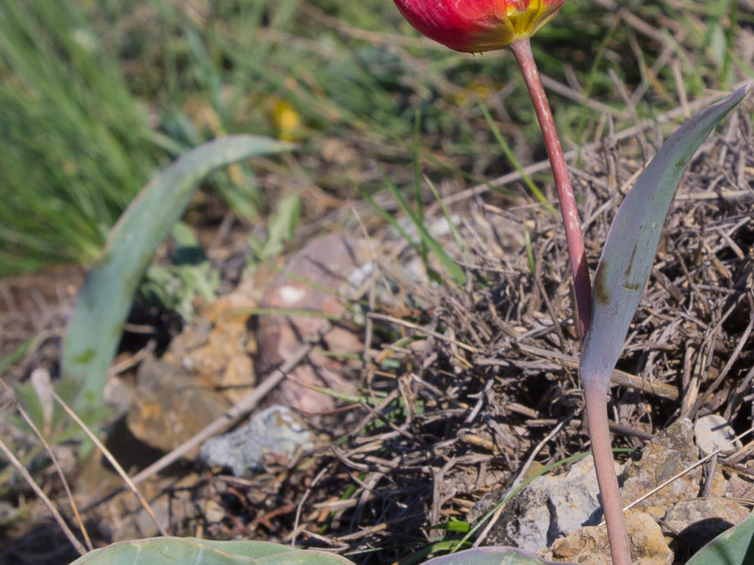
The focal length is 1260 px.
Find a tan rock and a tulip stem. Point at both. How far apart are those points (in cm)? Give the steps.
Tan rock: pixel (640, 545), depth ≈ 29.6 cm
Tulip stem: pixel (583, 319), depth ≈ 26.2 cm
Difference in the image plane ≈ 5.7 cm
Depth difference = 29.6 − 26.2 = 3.4 cm
Straight-line distance = √(difference in the image plane² + depth difference²) = √(5.7² + 3.4²) = 6.6 cm
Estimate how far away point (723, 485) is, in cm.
31.4
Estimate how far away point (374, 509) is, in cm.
35.5
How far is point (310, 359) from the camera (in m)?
0.428
